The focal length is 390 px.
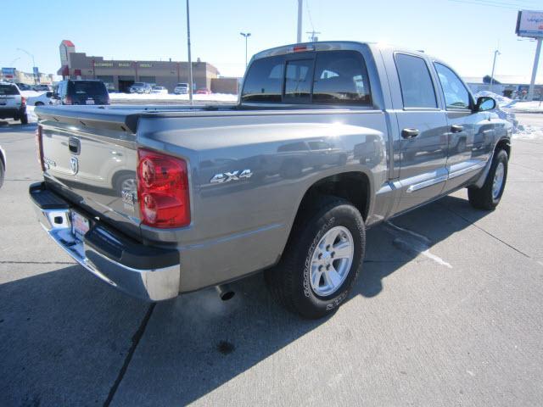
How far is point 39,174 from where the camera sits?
24.0ft

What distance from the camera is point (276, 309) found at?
303cm

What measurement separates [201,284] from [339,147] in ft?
4.21

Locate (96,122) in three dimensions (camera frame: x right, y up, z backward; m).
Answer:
(-0.97, 0.45, -2.14)

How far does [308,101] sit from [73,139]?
2.12 m

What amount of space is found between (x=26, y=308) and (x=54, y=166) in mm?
1104

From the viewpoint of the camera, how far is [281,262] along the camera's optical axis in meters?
2.60

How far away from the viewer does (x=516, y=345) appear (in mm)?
2627

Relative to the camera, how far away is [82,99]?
14852 millimetres

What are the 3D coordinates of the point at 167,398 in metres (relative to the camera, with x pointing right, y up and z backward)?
(-0.57, -1.08, -2.13)

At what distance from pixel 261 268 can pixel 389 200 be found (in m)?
1.44

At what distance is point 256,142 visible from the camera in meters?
2.14

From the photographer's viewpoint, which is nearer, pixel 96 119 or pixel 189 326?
pixel 96 119

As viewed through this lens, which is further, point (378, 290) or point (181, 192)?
point (378, 290)

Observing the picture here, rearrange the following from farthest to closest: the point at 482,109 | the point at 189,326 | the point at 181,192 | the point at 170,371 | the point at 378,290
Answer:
the point at 482,109
the point at 378,290
the point at 189,326
the point at 170,371
the point at 181,192

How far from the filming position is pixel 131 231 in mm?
2131

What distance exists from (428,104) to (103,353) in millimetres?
3480

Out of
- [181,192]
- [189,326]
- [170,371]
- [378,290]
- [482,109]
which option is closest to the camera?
[181,192]

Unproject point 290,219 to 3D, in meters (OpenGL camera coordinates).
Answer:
(0.12, -0.10, -2.42)

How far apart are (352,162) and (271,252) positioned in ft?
2.92

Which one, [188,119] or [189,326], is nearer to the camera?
[188,119]

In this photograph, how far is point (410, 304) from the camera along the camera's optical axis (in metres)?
3.12

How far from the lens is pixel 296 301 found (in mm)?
2654
